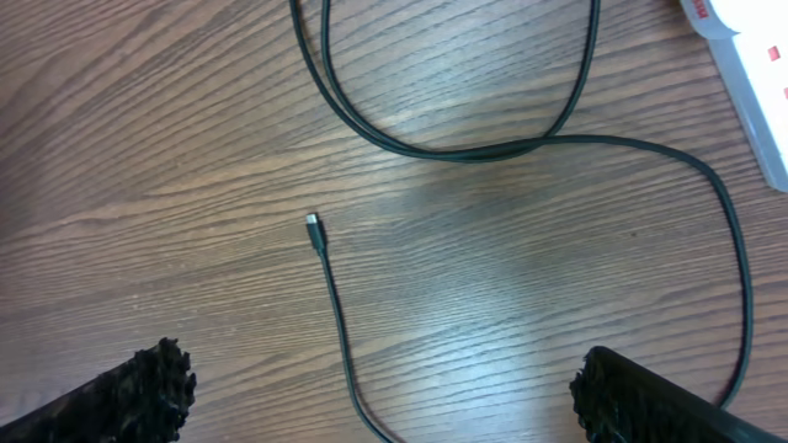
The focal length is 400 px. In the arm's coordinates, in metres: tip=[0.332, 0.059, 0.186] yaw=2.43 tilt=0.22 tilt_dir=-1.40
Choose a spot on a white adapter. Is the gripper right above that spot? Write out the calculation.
White adapter: at (743, 26)
Where the gripper would land: (439, 191)
Error right in the picture ≈ 0.137 m
Error up in the picture ≈ 0.095 m
Picture right, in the arm's axes = (cos(yaw), sin(yaw)) = (cos(2.43), sin(2.43)) = (-0.757, 0.653)
Picture up, in the arm's axes = (-sin(yaw), cos(yaw)) = (-0.653, -0.757)
Move = error right · picture right + error up · picture up = 0.137 · (-0.757, 0.653) + 0.095 · (-0.653, -0.757) = (-0.166, 0.018) m
New position = tip + move = (0.332, 0.059) + (-0.166, 0.018) = (0.166, 0.077) m
Distance to move = √((-0.166)² + 0.018²) = 0.167 m
Lined up (within 0.02 m)? 0.167 ≥ 0.02, so no
